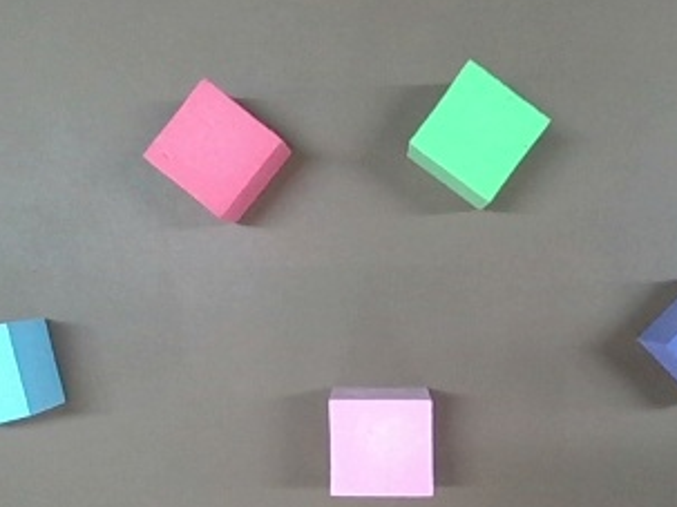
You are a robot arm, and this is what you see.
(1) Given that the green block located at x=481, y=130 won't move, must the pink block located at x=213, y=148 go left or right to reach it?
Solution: right
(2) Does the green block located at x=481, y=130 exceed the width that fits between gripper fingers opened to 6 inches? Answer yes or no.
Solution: no
